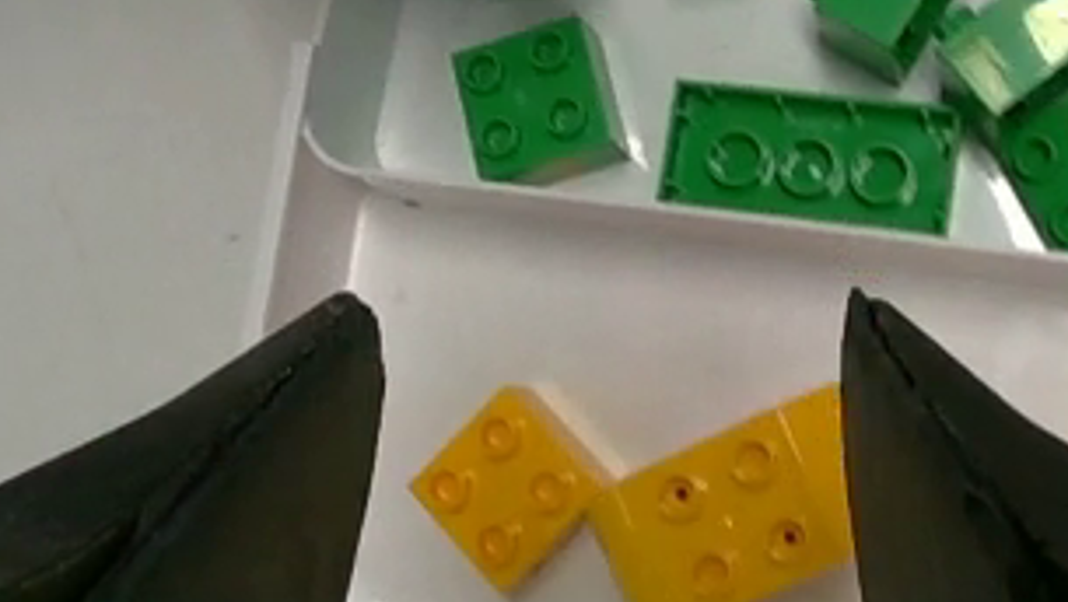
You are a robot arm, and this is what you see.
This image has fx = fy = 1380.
<question>For someone being photographed and looking back at this camera, is the green brick near (747,148) on their left or right?</question>
<answer>left</answer>
<question>To push the small green lego near (544,124) away from the green brick near (747,148), which side of the small green lego near (544,124) does my hand go on, left or right, from the camera's view?</question>
<answer>right</answer>
